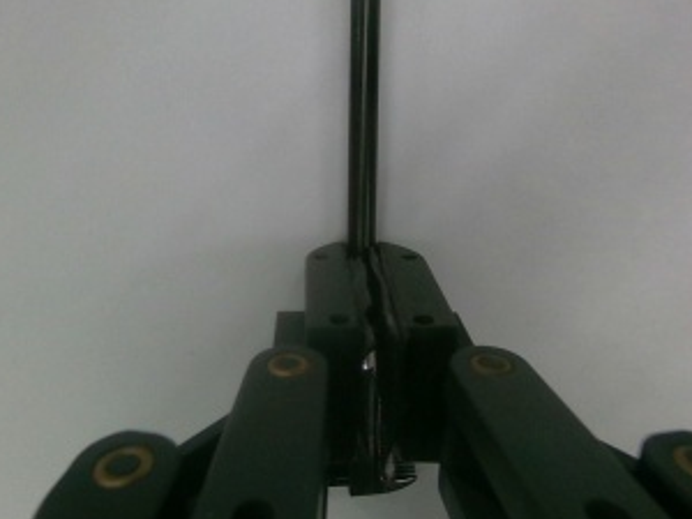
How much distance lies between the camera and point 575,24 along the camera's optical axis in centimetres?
10.8

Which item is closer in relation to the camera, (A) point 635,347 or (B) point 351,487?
(B) point 351,487

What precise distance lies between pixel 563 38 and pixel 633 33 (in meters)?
0.015

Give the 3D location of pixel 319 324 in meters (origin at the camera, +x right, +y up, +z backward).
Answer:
(-0.004, -0.010, -0.075)

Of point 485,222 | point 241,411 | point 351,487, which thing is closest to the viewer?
point 241,411

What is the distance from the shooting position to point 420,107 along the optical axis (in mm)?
108

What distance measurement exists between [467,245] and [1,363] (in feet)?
0.352

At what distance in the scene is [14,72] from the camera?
101mm

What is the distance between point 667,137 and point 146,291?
119mm

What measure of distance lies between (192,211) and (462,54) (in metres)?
0.067

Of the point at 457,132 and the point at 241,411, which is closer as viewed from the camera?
the point at 241,411

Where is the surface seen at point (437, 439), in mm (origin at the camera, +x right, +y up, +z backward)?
(14, -29, -82)

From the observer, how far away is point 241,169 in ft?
0.350

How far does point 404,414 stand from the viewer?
7.9 centimetres

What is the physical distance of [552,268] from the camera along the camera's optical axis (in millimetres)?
113

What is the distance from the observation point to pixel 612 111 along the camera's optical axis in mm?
111

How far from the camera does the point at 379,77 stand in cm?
10.7

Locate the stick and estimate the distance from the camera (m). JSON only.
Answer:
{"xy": [360, 104], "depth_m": 0.106}
